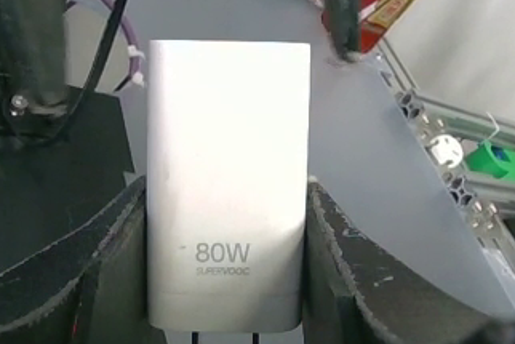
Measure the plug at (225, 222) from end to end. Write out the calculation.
Real span ≈ 5.4 cm
Edges: (224, 331), (229, 41)
Apparent span = √((229 − 224)² + (331 − 41)²) = 290 px
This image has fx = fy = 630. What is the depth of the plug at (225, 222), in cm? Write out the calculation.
Depth = focal length × real span ÷ apparent span = 630 × 5.4 ÷ 290 = 11.7 cm
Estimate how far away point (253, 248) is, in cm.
11.7
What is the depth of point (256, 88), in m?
0.116
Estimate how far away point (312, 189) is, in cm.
13.3
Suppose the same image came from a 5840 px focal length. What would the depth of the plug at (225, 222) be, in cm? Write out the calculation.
Depth = focal length × real span ÷ apparent span = 5840 × 5.4 ÷ 290 = 108.7 cm
